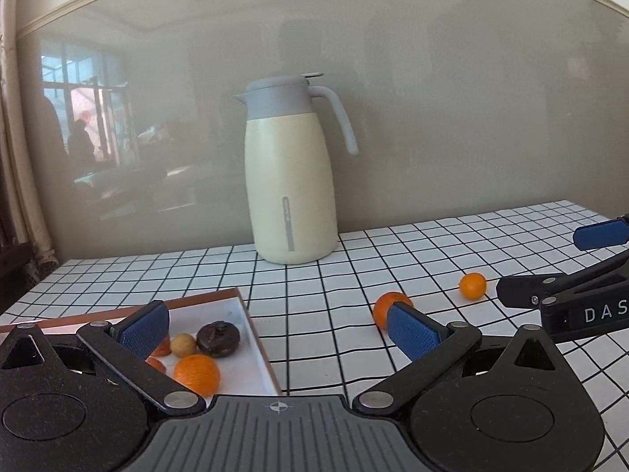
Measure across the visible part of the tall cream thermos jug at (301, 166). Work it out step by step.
Actual span ≈ 26.2 cm
Edge pixels: (290, 75), (313, 260)
Span in the image = sqrt((313 - 290)^2 + (260 - 75)^2) = 186 px
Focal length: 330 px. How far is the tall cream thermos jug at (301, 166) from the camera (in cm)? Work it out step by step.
Distance = focal length * actual span / span in the image = 330 * 26.2 / 186 = 46.5 cm
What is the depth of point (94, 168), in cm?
58.7
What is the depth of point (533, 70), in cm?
49.7
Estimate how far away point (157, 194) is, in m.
0.60
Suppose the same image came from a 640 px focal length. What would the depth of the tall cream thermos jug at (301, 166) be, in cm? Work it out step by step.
Distance = focal length * actual span / span in the image = 640 * 26.2 / 186 = 90.2 cm
